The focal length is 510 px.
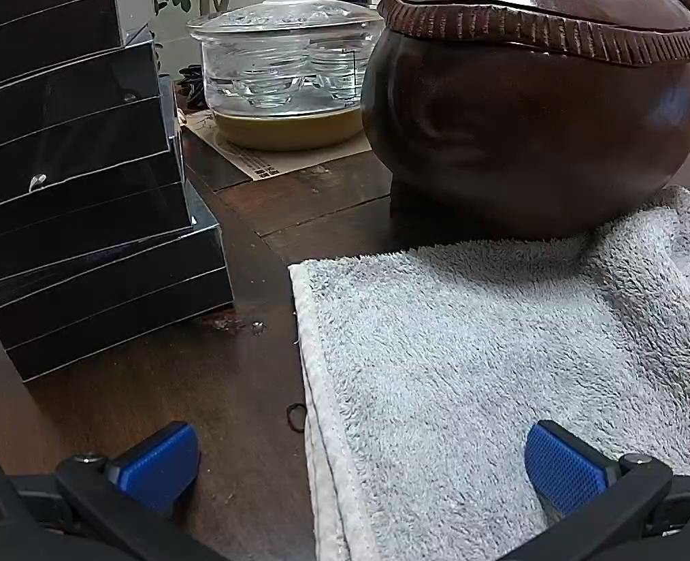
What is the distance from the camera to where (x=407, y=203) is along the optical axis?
294mm

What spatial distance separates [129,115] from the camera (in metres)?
0.144

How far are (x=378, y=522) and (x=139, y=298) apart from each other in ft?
0.411

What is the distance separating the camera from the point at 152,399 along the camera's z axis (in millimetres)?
177

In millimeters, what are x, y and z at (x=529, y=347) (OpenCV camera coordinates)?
(71, 25, 187)

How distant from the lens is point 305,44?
335 mm

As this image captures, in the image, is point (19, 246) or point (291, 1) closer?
point (19, 246)

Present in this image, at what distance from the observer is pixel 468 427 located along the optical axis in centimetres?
15.6

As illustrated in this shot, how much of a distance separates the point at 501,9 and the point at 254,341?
0.533 ft

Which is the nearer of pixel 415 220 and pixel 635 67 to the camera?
pixel 635 67

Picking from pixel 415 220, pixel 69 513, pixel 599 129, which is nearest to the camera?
pixel 69 513

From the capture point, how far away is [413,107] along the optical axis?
20.2cm

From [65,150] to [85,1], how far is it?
4.8 cm

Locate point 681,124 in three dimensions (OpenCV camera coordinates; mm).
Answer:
(161, -78, 198)

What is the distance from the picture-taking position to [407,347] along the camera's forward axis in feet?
0.620

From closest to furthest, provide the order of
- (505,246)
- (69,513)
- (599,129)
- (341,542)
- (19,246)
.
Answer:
(69,513), (341,542), (19,246), (599,129), (505,246)

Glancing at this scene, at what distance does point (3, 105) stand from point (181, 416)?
0.397 ft

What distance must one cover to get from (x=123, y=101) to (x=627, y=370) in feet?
0.653

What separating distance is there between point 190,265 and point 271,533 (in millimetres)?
108

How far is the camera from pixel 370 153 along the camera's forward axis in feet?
1.215

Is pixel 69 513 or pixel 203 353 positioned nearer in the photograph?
pixel 69 513

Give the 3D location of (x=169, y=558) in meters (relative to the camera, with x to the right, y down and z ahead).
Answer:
(-0.025, 0.039, 0.061)

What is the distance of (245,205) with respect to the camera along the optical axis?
30.8 cm
